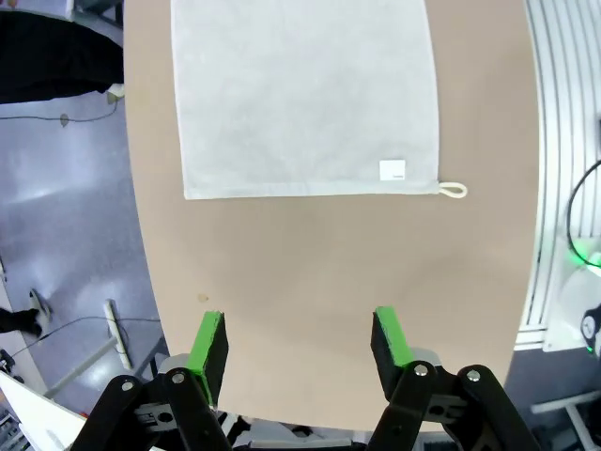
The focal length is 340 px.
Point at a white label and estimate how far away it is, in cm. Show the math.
Location: (391, 168)
Endpoints: (379, 170), (405, 170)
Size in pixels = 405 - 379 = 26 px
Real size ≈ 3.2 cm
Distance from the camera = focal length * real size / size in pixels = 340 * 3.2 / 26 = 41.8 cm
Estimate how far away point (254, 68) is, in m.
0.412
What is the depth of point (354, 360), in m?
0.497
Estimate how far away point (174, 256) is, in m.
0.525
